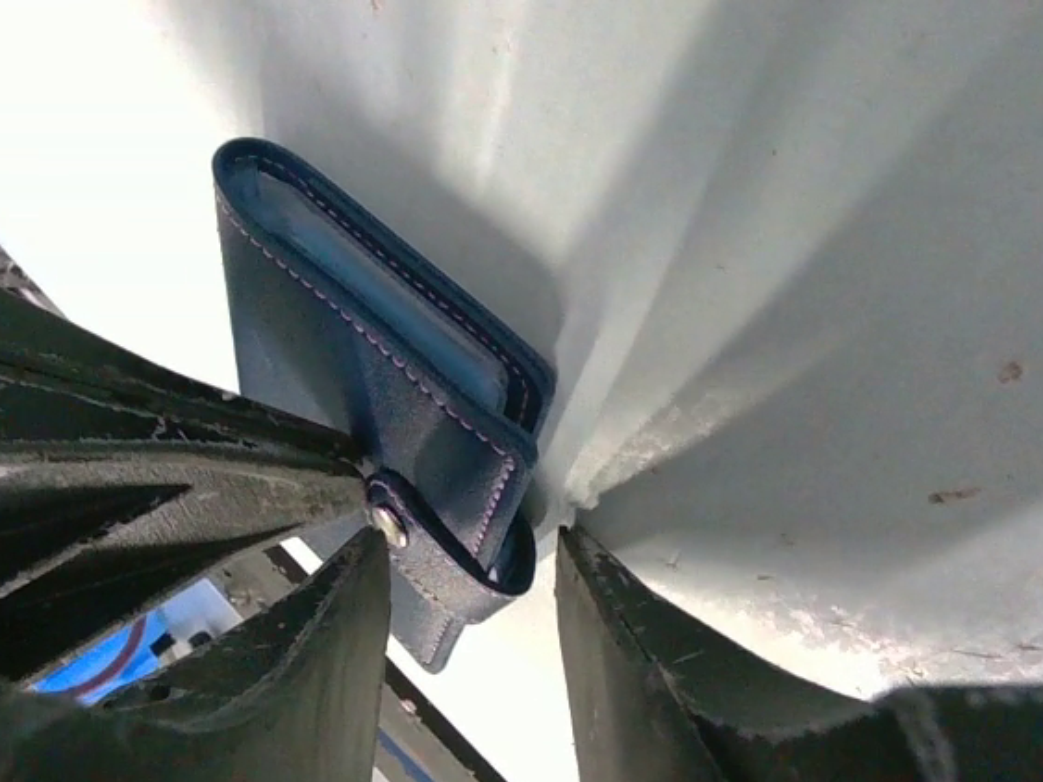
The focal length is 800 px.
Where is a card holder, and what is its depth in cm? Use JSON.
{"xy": [373, 351], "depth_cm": 13.0}
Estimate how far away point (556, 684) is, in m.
0.195
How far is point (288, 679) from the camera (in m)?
0.078
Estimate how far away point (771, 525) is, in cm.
11.0
